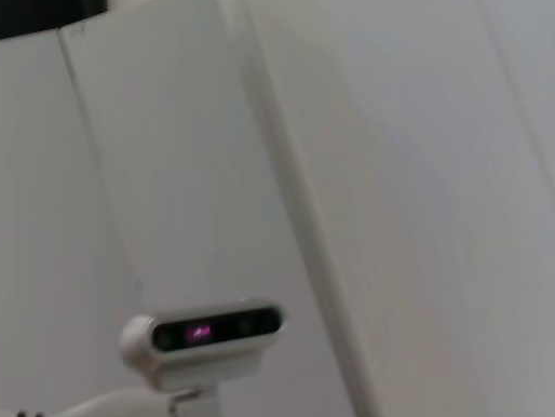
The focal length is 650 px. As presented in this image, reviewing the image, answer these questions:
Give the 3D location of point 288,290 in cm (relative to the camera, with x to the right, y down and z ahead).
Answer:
(1.7, 12.6, 100.2)

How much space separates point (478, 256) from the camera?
68.8 centimetres

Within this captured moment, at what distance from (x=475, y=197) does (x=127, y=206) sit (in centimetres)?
54.4

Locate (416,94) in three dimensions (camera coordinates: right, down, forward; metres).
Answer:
(0.146, -0.120, 0.697)

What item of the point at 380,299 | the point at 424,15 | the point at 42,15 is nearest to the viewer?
the point at 424,15

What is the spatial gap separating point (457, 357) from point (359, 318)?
0.22m

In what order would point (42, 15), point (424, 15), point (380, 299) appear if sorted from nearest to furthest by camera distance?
point (424, 15) → point (380, 299) → point (42, 15)

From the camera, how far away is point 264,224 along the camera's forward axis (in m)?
1.01

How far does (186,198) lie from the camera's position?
1.00 metres

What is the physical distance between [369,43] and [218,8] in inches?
14.73

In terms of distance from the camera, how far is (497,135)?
60.7 centimetres

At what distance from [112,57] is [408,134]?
1.686 feet

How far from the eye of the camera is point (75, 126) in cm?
100.5

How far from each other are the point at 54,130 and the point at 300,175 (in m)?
0.38

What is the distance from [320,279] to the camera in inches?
39.96

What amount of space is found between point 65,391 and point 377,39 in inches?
26.36

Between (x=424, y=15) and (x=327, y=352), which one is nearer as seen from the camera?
(x=424, y=15)

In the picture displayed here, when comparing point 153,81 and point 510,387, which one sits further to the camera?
point 153,81

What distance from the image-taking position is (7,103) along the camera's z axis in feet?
3.30

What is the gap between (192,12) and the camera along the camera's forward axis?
1.03m

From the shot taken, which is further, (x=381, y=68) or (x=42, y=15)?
(x=42, y=15)

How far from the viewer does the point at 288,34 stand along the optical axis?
36.12 inches

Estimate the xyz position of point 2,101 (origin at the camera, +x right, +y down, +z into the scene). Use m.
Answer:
(-0.419, -0.164, 1.005)
